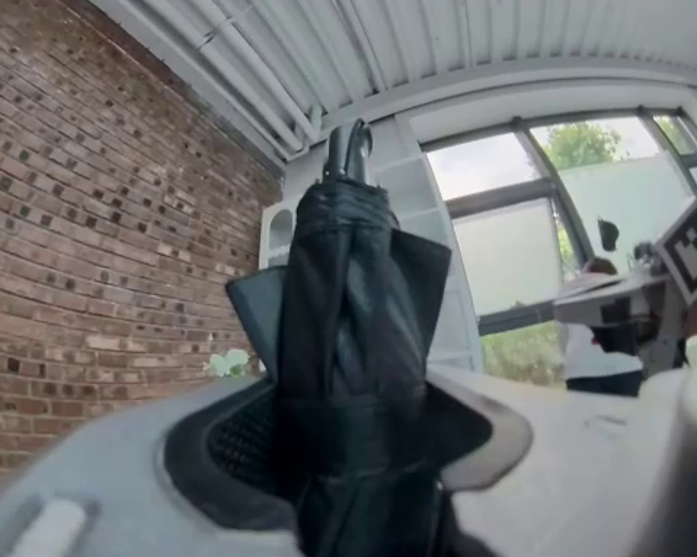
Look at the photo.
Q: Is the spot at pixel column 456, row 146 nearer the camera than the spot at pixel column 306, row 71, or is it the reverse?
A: The spot at pixel column 306, row 71.
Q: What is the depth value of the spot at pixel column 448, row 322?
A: Approx. 40 inches.
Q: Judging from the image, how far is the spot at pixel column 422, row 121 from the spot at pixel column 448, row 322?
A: Approx. 55 inches.
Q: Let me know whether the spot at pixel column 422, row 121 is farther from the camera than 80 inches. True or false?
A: False.
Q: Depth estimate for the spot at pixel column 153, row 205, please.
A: Approx. 27 inches.
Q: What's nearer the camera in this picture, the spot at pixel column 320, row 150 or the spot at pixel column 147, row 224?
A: The spot at pixel column 147, row 224.
